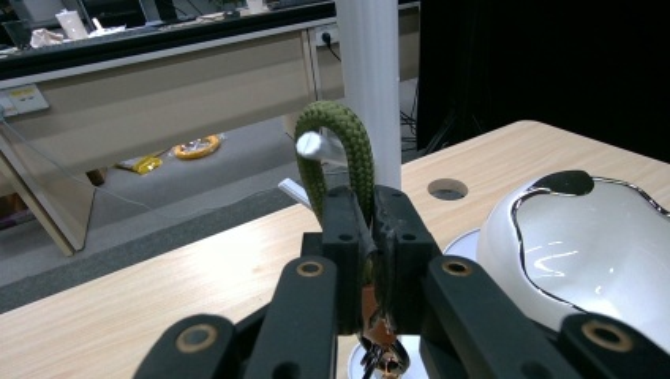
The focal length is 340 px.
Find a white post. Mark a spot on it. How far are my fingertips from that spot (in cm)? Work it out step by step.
Where the fingertips would meet: pixel (364, 212), depth ≈ 11.4 cm
White post: pixel (365, 16), depth ≈ 10.8 cm
Forward = object depth - fingertip depth = 10.8 - 11.4 = -0.6 cm
Right of the fingertips ≈ 0.0 cm
Down from the fingertips ≈ -6.2 cm
Total distance = √(forward² + right² + down²) = √((-0.6)² + 0.0² + (-6.2)²) = 6.2 cm
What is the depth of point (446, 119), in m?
1.403
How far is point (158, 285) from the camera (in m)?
0.355
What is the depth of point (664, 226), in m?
0.232
